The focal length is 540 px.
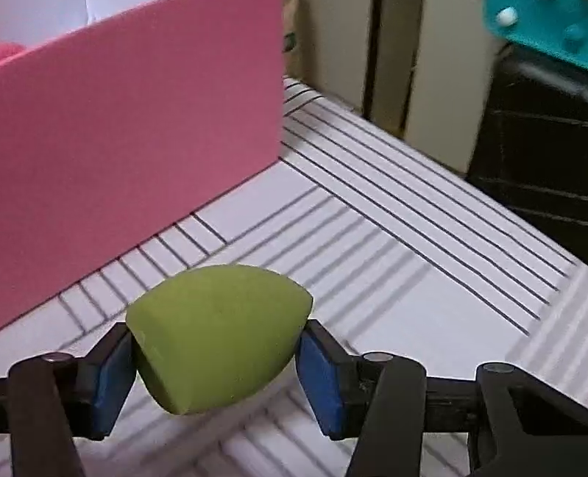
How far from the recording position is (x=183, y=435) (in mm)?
184

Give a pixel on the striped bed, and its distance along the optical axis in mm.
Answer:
(407, 232), 260 mm

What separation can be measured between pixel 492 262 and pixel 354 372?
0.535 ft

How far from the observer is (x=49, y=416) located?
0.246ft

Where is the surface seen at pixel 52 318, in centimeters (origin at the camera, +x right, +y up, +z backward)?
(-10.0, -3.5, -21.3)

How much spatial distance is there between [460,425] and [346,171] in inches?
8.25

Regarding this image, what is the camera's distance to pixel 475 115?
101.8 cm

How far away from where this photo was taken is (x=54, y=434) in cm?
7.0

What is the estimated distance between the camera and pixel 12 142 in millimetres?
163

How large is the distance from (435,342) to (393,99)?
1042 mm

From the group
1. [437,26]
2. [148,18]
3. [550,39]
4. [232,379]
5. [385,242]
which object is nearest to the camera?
[232,379]

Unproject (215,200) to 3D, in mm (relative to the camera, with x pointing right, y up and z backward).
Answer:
(-38, 19, -268)

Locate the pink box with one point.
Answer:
[2, 173]

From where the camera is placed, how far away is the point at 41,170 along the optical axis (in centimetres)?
17.8

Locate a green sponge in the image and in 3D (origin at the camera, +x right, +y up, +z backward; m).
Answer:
(215, 339), at (-0.018, -0.024, -0.127)

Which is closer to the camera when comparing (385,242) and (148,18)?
(148,18)

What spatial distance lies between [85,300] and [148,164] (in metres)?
0.064

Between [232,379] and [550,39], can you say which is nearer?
[232,379]

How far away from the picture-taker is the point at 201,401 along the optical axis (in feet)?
0.417

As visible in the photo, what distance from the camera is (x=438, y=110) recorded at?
1063 mm
